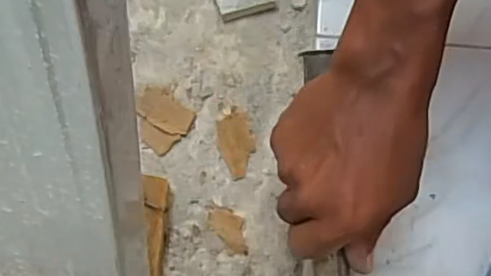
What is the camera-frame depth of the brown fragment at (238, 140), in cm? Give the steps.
Opposite edges: (227, 114), (244, 176)
Actual span across the view ~ 5.2 cm
Span in the image = sqrt((244 - 227)**2 + (176 - 114)**2) = 64 px
Focal length ~ 600 px
Distance from the camera = focal length * actual span / span in the image = 600 * 5.2 / 64 = 48.8 cm
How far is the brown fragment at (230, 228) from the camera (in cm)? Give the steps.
Opposite edges: (209, 209), (247, 253)
Actual span across the view ~ 4.5 cm
Span in the image = sqrt((247 - 209)**2 + (253 - 209)**2) = 58 px
Distance from the camera = focal length * actual span / span in the image = 600 * 4.5 / 58 = 46.6 cm
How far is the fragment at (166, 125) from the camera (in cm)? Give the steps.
Opposite edges: (139, 96), (185, 135)
Actual span across the view ~ 4.9 cm
Span in the image = sqrt((185 - 139)**2 + (135 - 96)**2) = 60 px
Distance from the camera = focal length * actual span / span in the image = 600 * 4.9 / 60 = 49.0 cm
